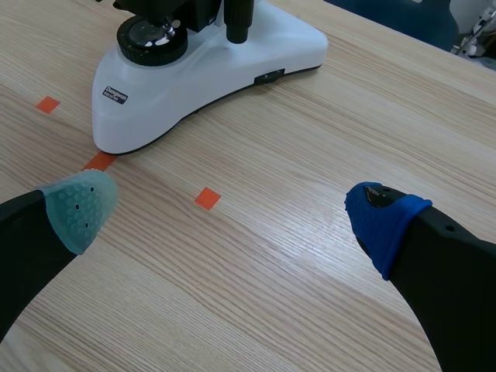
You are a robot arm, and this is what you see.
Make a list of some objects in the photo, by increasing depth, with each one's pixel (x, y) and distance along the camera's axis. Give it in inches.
white microscope: [172, 60], 11.1 in
orange tape piece: [207, 198], 11.9 in
orange tape piece: [101, 160], 12.2 in
orange tape piece: [47, 104], 13.3 in

